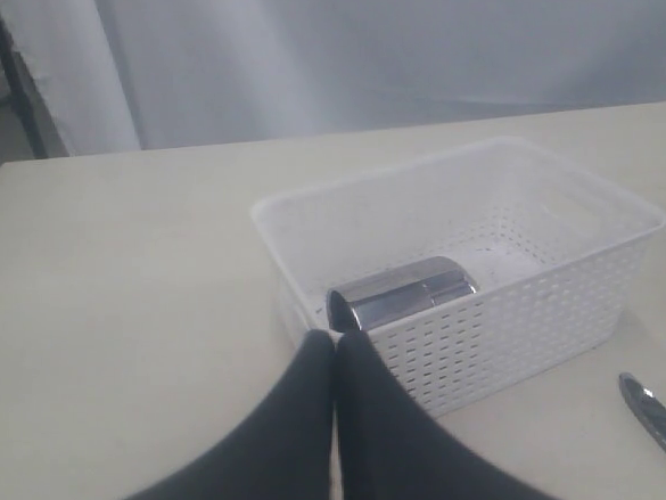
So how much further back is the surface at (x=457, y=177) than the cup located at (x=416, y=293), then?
6.8 centimetres.

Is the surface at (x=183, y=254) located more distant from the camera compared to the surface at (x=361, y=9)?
No.

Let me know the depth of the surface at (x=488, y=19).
74.3 centimetres.

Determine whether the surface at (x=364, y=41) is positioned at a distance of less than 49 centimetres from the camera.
No.

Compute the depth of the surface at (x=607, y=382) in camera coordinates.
34.4 centimetres.

